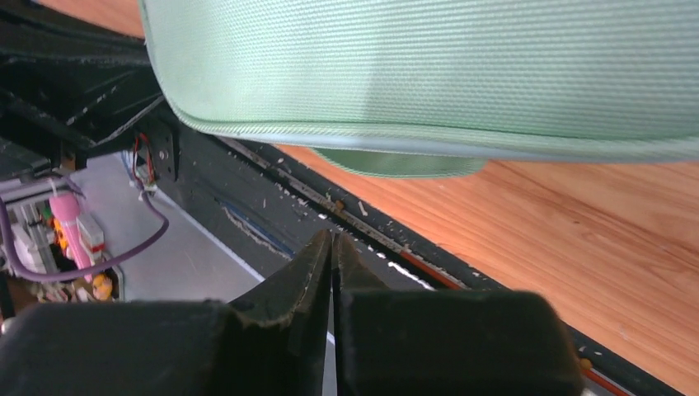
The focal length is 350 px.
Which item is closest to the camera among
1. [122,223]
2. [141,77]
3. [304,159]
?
[141,77]

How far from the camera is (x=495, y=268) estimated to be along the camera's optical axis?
0.692 feet

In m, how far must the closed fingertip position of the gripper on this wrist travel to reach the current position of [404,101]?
0.069

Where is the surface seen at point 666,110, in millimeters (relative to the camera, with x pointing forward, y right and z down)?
(76, 70, -19)

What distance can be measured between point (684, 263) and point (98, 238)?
831 millimetres

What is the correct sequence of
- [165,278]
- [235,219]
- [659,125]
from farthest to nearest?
[165,278], [235,219], [659,125]

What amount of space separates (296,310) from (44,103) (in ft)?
0.642

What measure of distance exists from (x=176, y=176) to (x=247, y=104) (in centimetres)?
31.5

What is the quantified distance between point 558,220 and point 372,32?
14.2 centimetres

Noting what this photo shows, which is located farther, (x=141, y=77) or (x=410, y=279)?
(x=410, y=279)

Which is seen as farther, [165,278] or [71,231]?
[71,231]

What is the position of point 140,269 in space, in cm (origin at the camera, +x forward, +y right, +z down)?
(62.3, -36.4, 13.0)

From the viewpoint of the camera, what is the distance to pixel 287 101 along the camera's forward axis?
0.425 ft

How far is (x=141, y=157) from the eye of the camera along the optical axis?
451 mm

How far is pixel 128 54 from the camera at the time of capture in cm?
18.8

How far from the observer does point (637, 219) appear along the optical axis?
0.160 metres

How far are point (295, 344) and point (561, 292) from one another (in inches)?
7.16

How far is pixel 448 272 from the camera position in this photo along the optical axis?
25.8cm

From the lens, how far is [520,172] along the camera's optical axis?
184mm

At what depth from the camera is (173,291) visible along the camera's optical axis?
0.558 meters

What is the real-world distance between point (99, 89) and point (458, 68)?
0.641ft

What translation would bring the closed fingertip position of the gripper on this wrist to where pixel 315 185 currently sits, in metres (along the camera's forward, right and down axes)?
(0.155, -0.020, -0.027)

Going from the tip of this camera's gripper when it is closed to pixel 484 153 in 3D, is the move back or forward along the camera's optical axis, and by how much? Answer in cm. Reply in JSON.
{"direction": "back", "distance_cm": 5.3}

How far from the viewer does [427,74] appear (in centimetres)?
9.7

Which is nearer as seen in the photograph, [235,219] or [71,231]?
[235,219]

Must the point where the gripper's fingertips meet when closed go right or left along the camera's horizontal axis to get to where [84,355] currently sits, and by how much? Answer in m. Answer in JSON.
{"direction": "left", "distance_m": 0.017}

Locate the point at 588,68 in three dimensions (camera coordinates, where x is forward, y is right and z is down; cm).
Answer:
(8.0, 5.6, -2.9)
